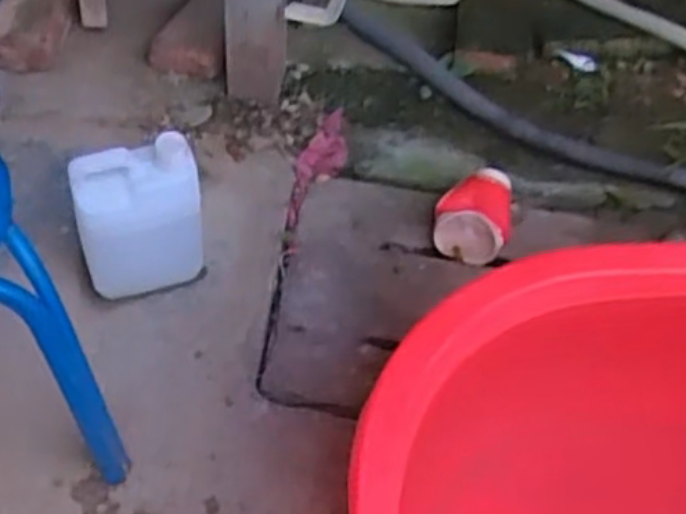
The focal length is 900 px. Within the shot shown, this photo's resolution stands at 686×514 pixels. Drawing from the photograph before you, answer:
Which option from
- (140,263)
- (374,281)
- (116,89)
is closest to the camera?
(140,263)

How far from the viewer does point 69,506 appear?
3.327 ft

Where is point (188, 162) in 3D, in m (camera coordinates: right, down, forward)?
(-0.181, -0.111, 1.043)

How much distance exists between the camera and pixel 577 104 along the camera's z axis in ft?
4.702

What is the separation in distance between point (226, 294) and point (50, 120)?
43.8cm

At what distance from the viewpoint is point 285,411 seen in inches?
44.47

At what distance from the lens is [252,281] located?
4.028 ft

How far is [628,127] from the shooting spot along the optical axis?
141.4cm

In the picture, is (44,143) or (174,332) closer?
(174,332)

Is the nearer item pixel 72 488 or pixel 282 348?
pixel 72 488

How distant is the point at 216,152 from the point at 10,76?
37.8 centimetres

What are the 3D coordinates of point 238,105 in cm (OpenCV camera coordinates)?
(-16.0, -23.2, 136.7)

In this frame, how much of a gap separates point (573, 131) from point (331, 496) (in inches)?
26.50

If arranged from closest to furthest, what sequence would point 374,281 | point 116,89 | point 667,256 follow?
point 667,256, point 374,281, point 116,89

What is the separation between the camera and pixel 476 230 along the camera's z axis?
1.272 m

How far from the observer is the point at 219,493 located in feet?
3.463

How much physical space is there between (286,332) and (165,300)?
0.166m

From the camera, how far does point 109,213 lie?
1.049 metres

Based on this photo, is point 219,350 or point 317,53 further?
point 317,53

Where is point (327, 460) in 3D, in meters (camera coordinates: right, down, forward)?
(-0.023, 0.239, 1.087)

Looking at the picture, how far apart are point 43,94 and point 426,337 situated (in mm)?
806

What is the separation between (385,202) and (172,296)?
346 mm

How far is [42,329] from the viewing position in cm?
79.6
